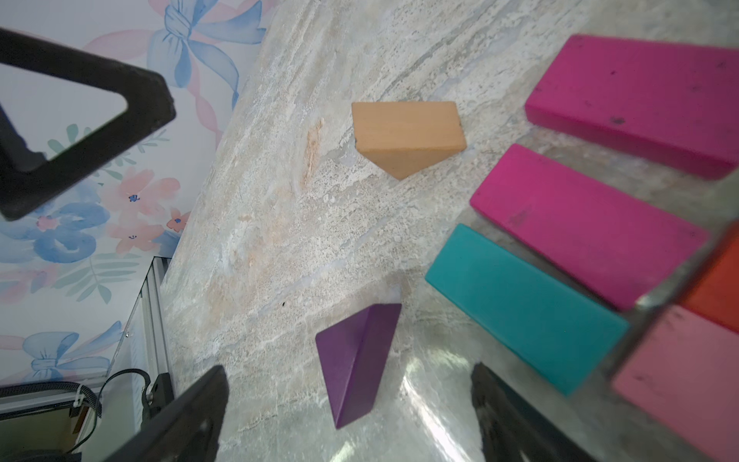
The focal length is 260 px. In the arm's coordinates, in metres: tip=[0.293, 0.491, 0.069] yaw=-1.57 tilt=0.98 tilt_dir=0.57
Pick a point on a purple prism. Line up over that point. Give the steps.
Purple prism: pixel (352, 345)
Spot straight below the gripper: (415, 362)
Gap right in the image ≈ -0.017 m
Gap up in the image ≈ 0.008 m
Image right, in the arm's axes = (cos(yaw), sin(yaw)) = (cos(-1.57), sin(-1.57)) = (0.001, -1.000)
Image up, in the arm's axes = (-sin(yaw), cos(yaw)) = (1.000, 0.001)
Move = gap right * image right + gap up * image up = -0.017 * (0.001, -1.000) + 0.008 * (1.000, 0.001) = (0.008, 0.017) m
New position = tip + move = (0.293, 0.491) + (0.008, 0.017) = (0.301, 0.508) m
Length of the move = sqrt(0.008^2 + 0.017^2) = 0.019 m
Lined up before the move (within 0.02 m)? 0.019 < 0.02, so yes
